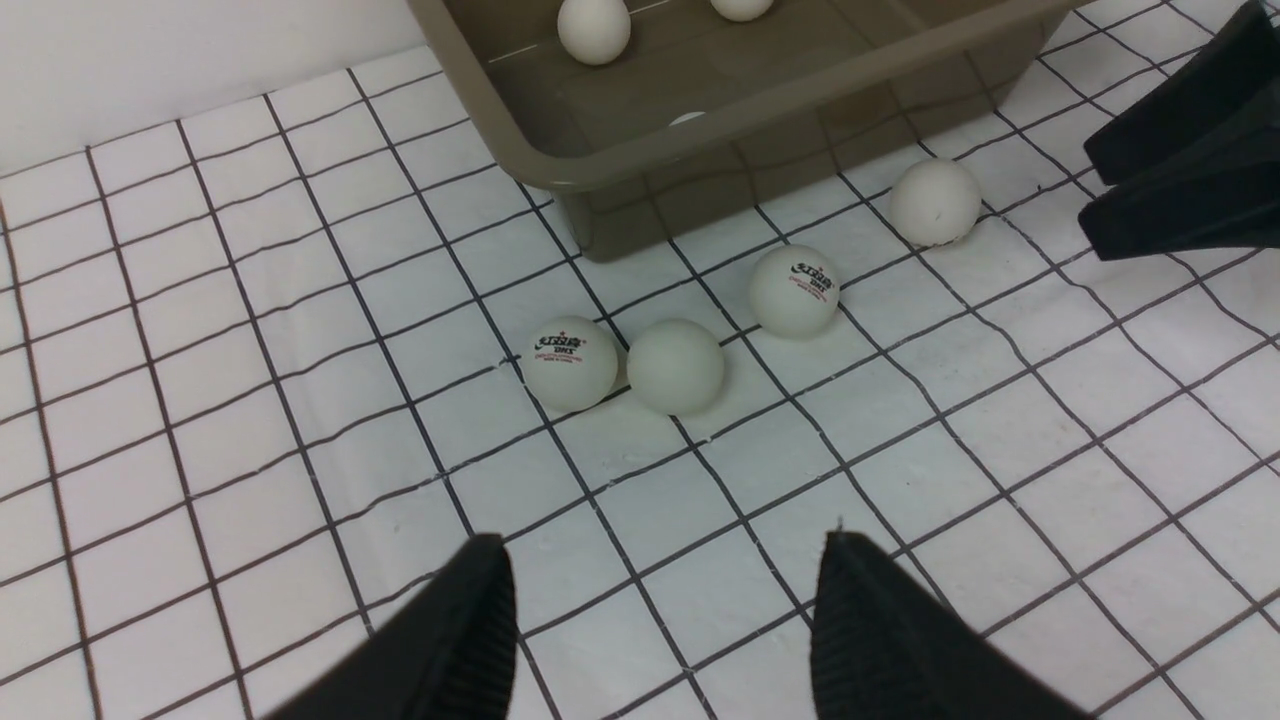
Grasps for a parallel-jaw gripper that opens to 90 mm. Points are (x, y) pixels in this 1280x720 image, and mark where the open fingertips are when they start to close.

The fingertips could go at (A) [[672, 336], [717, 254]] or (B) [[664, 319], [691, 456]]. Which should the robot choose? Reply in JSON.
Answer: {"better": "B", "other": "finger_hits_object"}

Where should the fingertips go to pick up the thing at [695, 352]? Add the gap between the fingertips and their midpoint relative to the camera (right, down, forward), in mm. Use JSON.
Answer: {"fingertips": [[658, 315], [697, 461]], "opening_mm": 75, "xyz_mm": [14, 5, 377]}

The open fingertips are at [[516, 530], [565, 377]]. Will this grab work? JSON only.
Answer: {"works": false, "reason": "finger_hits_object"}

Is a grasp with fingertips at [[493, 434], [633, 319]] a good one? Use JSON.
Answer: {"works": true}

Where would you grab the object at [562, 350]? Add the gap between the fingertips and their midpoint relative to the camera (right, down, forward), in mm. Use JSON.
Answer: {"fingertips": [[521, 327], [635, 441]], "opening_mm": 77, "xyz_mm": [-29, 4, 378]}

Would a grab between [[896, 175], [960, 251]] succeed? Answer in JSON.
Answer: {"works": false, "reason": "blocked"}

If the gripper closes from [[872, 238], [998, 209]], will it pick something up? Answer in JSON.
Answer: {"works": true}

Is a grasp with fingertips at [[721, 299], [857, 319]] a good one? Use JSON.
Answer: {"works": true}

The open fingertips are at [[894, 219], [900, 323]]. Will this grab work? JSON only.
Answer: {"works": false, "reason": "misses"}

